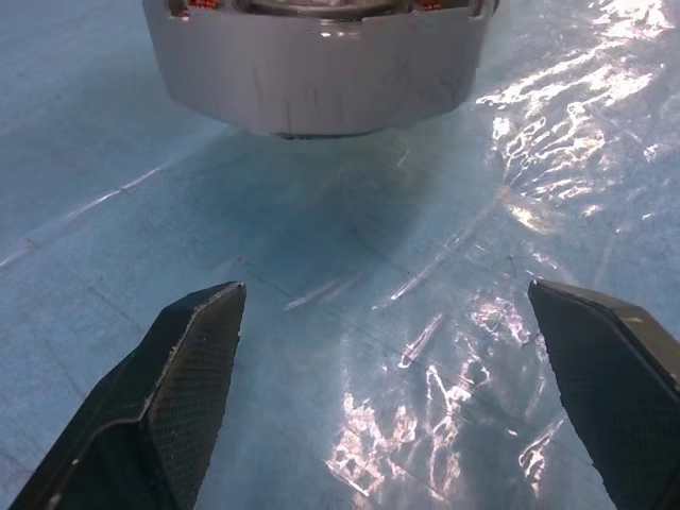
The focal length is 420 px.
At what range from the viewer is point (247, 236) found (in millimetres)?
157

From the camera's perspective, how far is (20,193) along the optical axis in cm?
16.8

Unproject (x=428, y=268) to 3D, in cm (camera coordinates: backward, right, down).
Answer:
(-15.3, 3.1, 0.4)

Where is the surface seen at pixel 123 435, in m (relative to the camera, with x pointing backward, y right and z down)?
(-0.057, -0.030, 0.024)

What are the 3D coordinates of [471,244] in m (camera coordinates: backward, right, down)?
(-0.159, 0.049, -0.005)

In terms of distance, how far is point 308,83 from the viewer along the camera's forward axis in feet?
0.281

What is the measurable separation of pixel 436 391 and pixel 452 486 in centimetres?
2.5

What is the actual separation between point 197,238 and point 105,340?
0.047 meters

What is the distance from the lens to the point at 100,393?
0.203 ft

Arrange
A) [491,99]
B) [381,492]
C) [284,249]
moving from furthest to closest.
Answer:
[491,99]
[284,249]
[381,492]

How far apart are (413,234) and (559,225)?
59 mm

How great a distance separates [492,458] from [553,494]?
0.017 meters

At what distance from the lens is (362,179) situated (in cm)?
17.5

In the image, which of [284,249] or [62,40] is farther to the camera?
[62,40]

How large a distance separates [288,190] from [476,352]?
9.4 centimetres

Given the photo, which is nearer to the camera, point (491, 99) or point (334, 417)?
point (334, 417)

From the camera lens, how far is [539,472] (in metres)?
0.114

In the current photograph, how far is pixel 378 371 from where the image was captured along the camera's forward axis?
128mm

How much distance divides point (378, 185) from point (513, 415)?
0.099 meters

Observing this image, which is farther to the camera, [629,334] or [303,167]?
[303,167]

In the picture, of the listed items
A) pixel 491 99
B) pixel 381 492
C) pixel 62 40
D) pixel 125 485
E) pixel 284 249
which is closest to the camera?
pixel 125 485

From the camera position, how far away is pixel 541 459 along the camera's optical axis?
116mm

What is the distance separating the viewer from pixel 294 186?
17.2 cm
